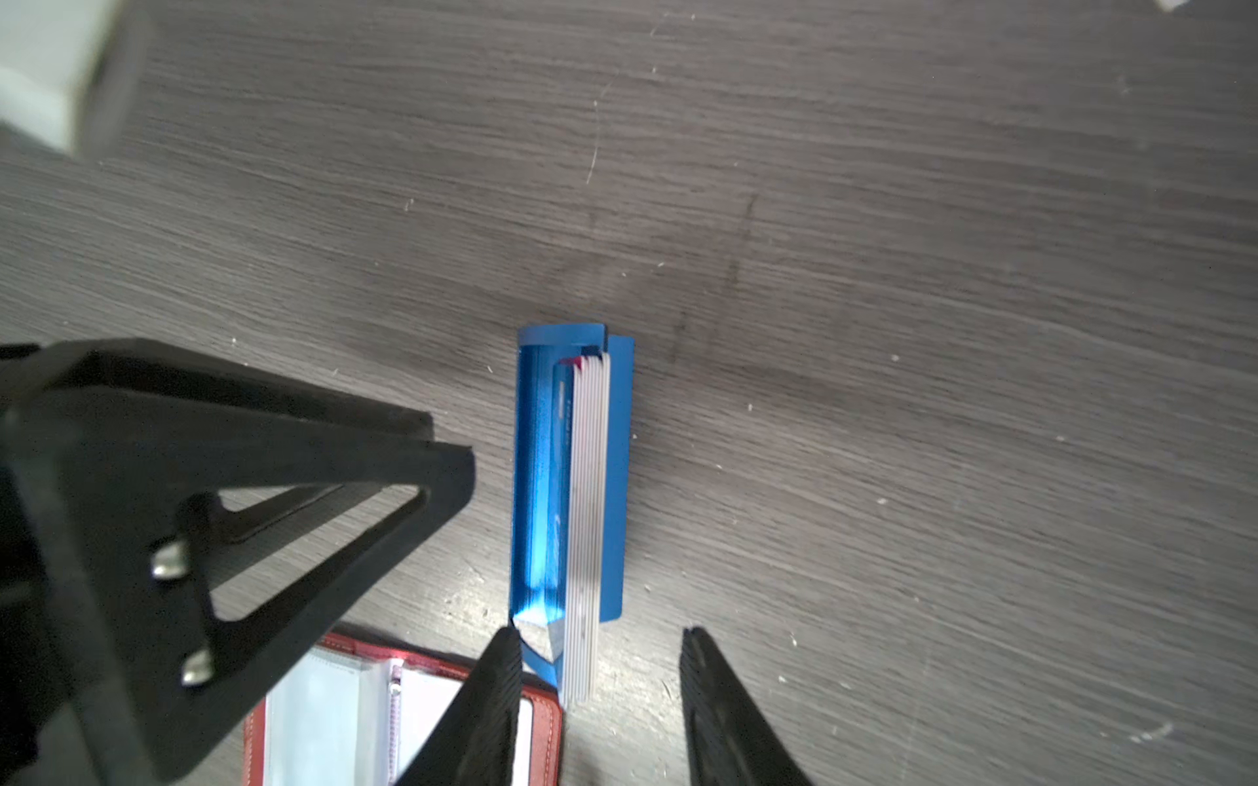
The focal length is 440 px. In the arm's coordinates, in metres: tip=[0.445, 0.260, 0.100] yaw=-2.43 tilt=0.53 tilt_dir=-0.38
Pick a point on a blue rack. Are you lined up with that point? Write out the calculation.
Blue rack: pixel (544, 475)
Spot straight below the gripper: (654, 532)
Offset right in the picture ≈ -0.036 m
Offset up in the picture ≈ 0.024 m
Picture right, in the arm's axes = (cos(yaw), sin(yaw)) = (cos(-2.43), sin(-2.43)) = (-0.757, -0.653)
Picture up, in the arm's axes = (-sin(yaw), cos(yaw)) = (0.653, -0.757)
Move = offset right × picture right + offset up × picture up = -0.036 × (-0.757, -0.653) + 0.024 × (0.653, -0.757) = (0.043, 0.005) m
Goal = tip + move = (0.445, 0.260) + (0.043, 0.005) = (0.488, 0.265) m
Distance to move = √(0.043² + 0.005²) = 0.043 m
Lined up (within 0.02 m)? 0.043 ≥ 0.02, so no
